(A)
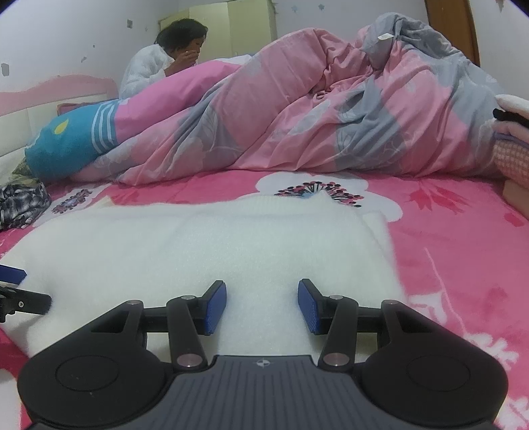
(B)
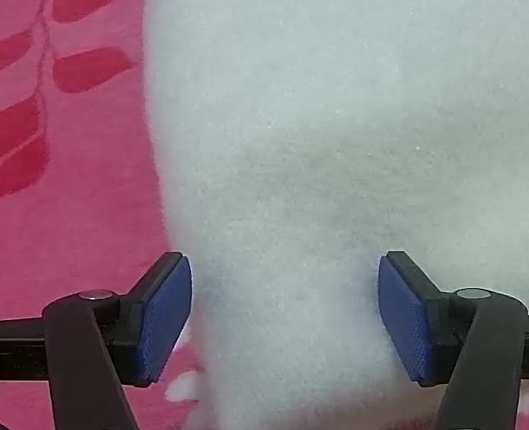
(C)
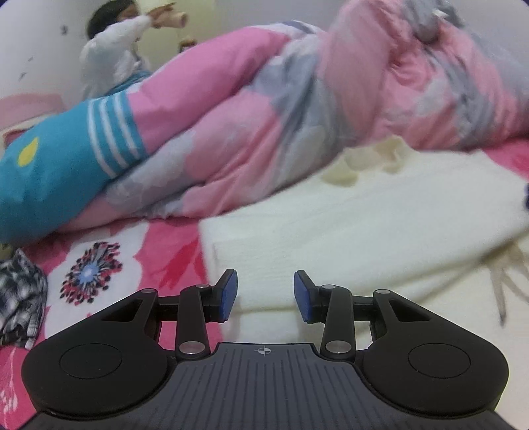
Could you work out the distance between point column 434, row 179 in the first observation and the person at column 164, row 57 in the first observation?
1145 mm
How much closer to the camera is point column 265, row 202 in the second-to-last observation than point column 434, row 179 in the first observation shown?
227 mm
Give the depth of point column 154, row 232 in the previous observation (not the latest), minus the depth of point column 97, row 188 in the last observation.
-90 mm
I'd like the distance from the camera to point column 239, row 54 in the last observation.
372 mm
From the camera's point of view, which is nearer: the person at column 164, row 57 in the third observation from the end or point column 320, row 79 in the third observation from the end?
Point column 320, row 79 in the third observation from the end
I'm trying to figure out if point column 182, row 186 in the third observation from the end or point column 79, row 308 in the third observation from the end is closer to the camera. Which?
Point column 79, row 308 in the third observation from the end
